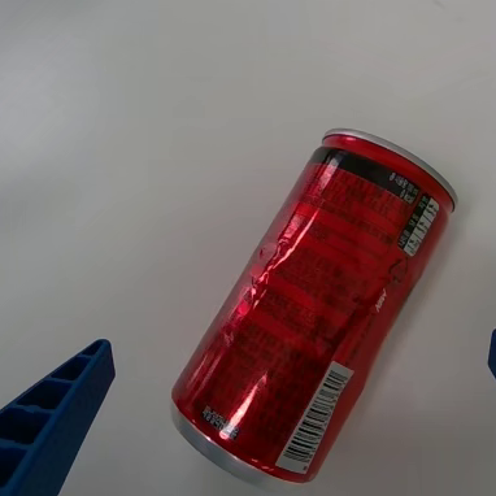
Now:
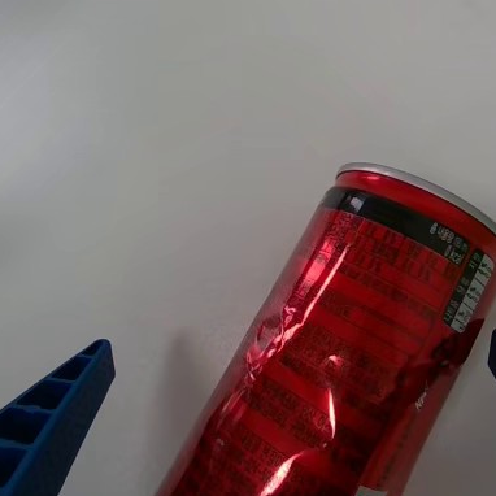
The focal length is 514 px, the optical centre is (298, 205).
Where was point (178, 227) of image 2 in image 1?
[193, 184]
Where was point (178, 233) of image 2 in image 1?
[193, 188]
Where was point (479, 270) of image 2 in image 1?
[427, 209]
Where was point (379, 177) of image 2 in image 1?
[354, 139]
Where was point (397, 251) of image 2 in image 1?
[365, 193]
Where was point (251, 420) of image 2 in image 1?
[253, 315]
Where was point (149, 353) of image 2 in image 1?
[170, 285]
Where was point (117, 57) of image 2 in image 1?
[141, 41]
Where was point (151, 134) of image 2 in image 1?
[170, 107]
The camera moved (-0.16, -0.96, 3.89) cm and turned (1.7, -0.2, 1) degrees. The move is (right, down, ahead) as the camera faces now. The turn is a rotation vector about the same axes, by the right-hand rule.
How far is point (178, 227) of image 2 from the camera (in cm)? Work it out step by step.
Same point in image 1: (193, 184)
Lens distortion: small
With the camera's turn undone = (193, 184) rotated by (-1.7, 0.2, -1) degrees = (195, 201)
Shift in y = 201 - 227 = -26 px
Pixels from centre = 201 - 205 = -4 px
Depth = (focal length · move down - pixels from centre · move ahead) / shift = (514 · (-0.96) - (-4) · 3.89) / (-26) = (-493.44 - (-15.56)) / (-26) = -477.88 / (-26) = 18.4 cm
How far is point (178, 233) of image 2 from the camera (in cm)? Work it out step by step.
Same point in image 1: (193, 188)
Lens distortion: small
With the camera's turn undone = (193, 188) rotated by (-1.7, 0.2, -1) degrees = (195, 205)
Shift in y = 205 - 233 = -28 px
Pixels from centre = 205 - 205 = 0 px
Depth = (focal length · move down - pixels from centre · move ahead) / shift = (514 · (-0.96) - 0 · 3.89) / (-28) = (-493.44 - 0) / (-28) = -493.44 / (-28) = 17.6 cm
